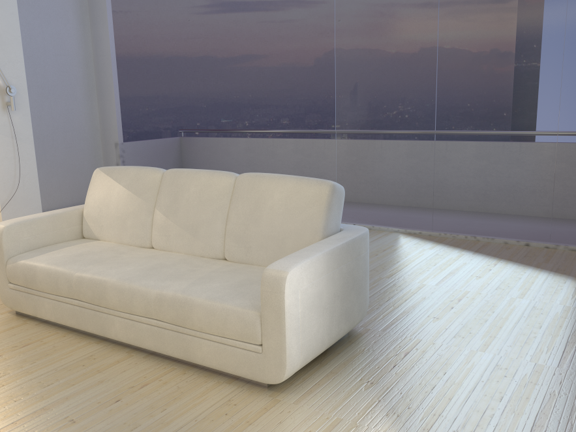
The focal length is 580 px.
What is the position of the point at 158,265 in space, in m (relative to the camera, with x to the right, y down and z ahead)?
(-0.71, 0.27, 3.15)

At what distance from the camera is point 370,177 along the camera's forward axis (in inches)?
219

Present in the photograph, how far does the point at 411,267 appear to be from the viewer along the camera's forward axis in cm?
434

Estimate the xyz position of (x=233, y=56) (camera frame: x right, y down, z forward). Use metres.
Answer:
(-1.00, -2.90, 10.57)

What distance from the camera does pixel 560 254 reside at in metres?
4.59

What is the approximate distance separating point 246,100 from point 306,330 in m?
8.65

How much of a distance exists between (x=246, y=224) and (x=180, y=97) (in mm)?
7951

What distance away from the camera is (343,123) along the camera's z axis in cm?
561

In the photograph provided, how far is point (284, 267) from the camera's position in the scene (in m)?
2.44

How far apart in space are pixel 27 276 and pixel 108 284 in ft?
2.29

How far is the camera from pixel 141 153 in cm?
766

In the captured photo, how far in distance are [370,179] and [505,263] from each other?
163 centimetres

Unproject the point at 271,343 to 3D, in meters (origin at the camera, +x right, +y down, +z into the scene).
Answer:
(-0.07, 0.55, 2.46)

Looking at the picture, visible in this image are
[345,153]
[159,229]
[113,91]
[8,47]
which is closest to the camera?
[159,229]

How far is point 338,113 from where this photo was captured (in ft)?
18.4

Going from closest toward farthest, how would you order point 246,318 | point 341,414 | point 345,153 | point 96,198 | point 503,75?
1. point 341,414
2. point 246,318
3. point 96,198
4. point 503,75
5. point 345,153

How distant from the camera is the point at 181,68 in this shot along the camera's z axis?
10.5 meters

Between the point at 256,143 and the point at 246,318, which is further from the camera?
the point at 256,143

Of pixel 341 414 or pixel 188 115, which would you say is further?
pixel 188 115

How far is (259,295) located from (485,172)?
3.04 metres

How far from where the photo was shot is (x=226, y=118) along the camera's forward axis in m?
10.8

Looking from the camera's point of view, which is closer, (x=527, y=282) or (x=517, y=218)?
(x=527, y=282)

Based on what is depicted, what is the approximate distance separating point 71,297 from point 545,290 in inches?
115
